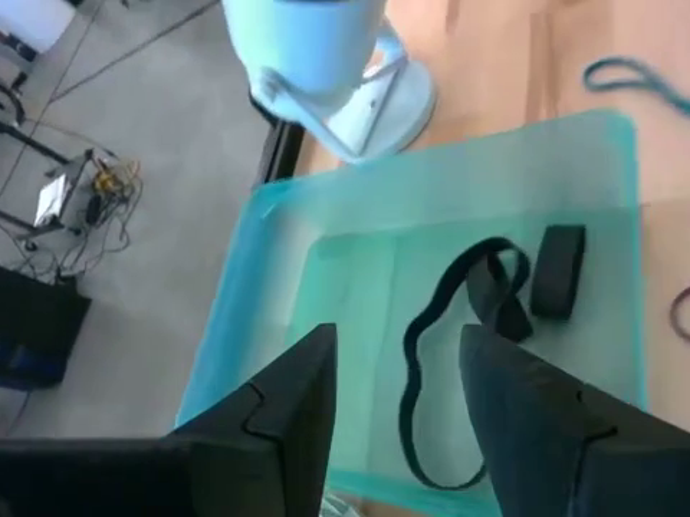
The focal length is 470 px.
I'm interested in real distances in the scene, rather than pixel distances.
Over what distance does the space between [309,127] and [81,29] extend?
566.2 cm

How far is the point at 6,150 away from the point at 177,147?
8.885 feet

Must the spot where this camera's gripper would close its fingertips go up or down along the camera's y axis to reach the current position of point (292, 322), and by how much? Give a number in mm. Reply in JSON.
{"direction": "down", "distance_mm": 30}

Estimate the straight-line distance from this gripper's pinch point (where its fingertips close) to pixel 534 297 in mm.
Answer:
160

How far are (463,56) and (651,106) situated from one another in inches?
6.21

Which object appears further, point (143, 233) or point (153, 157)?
point (153, 157)

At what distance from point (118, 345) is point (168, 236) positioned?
550mm

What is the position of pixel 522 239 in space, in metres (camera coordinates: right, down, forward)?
(0.108, -0.012, 0.280)

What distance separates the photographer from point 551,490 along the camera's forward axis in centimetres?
6.6

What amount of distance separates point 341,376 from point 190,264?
1873mm

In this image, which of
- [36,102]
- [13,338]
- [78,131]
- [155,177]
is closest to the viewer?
[13,338]

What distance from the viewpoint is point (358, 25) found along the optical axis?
0.27 metres

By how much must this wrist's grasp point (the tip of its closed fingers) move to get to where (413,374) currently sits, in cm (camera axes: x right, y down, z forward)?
(2.8, 4.9, 16.7)

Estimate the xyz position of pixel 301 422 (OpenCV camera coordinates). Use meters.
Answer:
(-0.006, 0.024, 0.067)

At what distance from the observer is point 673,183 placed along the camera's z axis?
244 millimetres

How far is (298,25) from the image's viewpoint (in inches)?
10.18

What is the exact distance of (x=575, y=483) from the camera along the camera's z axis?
0.06 meters

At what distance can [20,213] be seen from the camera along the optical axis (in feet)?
10.79

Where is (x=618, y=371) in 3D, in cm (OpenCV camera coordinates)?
(13.3, 5.5, 22.1)

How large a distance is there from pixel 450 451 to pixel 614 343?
0.336ft

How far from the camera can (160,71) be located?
10.544ft

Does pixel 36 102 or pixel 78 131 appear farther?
pixel 36 102

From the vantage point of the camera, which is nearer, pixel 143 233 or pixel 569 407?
pixel 569 407

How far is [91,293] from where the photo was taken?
2.47 metres

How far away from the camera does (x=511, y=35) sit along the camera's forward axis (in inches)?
14.08

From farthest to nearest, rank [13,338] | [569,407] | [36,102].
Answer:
[36,102]
[13,338]
[569,407]

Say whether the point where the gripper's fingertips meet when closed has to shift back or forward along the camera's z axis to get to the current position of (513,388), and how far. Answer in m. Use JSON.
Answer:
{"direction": "back", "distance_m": 0.033}
